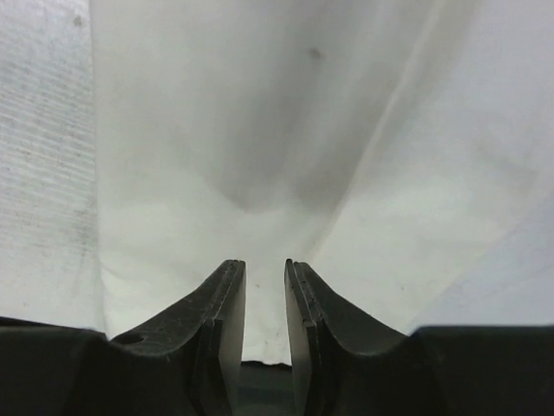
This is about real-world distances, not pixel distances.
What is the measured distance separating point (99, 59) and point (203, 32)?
3.9 cm

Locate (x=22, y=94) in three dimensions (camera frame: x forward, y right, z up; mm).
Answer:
(141, -96, 43)

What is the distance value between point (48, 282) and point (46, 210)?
2.28 inches

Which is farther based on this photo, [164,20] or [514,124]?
[514,124]

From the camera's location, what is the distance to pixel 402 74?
0.16 m

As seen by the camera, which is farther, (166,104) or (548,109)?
(548,109)

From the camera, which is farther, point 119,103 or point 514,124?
point 514,124

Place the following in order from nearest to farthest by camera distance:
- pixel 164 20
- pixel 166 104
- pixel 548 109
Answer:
1. pixel 164 20
2. pixel 166 104
3. pixel 548 109

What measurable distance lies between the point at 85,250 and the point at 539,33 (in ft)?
0.75

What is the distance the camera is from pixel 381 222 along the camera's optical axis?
8.47 inches

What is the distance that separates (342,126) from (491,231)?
13.0cm

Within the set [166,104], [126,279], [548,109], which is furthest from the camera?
[126,279]

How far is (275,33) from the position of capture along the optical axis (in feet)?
0.46

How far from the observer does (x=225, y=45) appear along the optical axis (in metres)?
0.14

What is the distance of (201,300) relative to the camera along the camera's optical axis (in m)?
0.10

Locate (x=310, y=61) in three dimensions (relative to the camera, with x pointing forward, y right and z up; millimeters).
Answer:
(148, 13, 56)

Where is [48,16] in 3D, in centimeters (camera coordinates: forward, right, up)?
(12.5, -7.6, 6.4)

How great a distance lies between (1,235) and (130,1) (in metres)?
0.14

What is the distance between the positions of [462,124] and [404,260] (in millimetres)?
97

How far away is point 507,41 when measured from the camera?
152mm

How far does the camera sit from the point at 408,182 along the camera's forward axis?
197 millimetres

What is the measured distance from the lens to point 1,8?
4.79 inches

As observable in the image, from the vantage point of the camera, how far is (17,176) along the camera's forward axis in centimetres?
16.5
